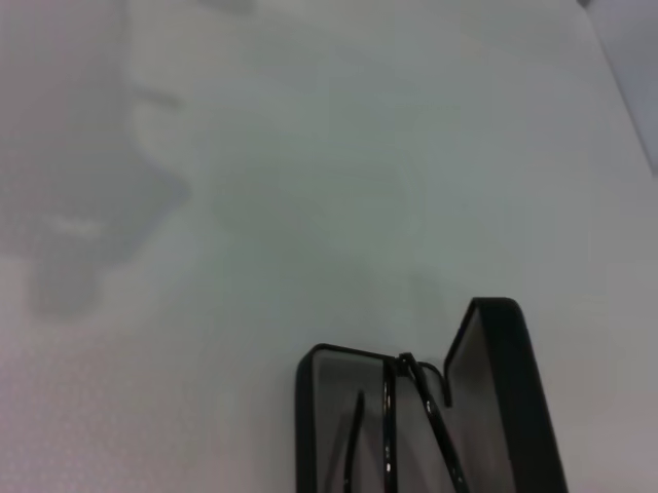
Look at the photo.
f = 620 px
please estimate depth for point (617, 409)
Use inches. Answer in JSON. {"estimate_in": 13.6}
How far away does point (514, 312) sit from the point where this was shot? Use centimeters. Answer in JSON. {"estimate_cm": 21.0}
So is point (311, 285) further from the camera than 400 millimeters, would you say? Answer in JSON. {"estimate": false}
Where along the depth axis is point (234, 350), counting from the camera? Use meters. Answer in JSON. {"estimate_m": 0.247}
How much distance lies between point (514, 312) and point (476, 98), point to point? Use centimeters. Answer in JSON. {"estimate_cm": 26.6}
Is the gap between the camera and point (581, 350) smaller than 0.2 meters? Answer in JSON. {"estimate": false}
